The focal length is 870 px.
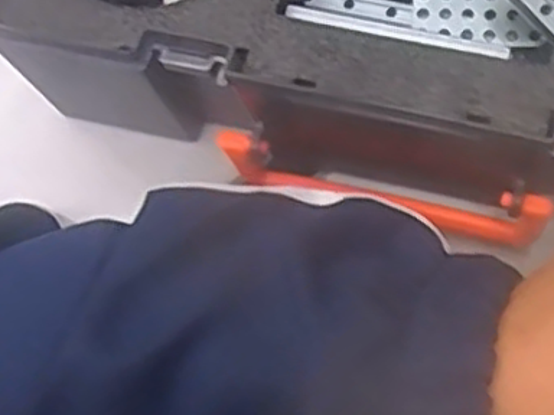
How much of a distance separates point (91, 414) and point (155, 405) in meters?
0.017

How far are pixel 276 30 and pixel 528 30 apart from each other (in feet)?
0.287

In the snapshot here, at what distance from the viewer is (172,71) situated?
0.302 metres

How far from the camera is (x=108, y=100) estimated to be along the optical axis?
1.103 ft

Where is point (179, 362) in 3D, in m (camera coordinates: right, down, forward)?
(-0.025, 0.042, 0.251)

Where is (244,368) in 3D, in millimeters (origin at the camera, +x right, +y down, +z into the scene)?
(-8, 44, 248)

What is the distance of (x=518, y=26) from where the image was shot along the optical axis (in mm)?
294

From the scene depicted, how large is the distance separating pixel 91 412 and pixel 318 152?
13.1 cm

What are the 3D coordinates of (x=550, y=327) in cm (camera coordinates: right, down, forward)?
(7.3, 3.2, 22.5)

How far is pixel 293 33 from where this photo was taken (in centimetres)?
29.6

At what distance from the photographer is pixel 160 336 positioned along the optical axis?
0.833 feet

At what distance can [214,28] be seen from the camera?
0.986ft

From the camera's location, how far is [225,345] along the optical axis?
249 mm

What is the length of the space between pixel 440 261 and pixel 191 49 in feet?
0.352

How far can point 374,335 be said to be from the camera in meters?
0.241

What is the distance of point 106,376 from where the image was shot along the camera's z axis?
25.3 cm
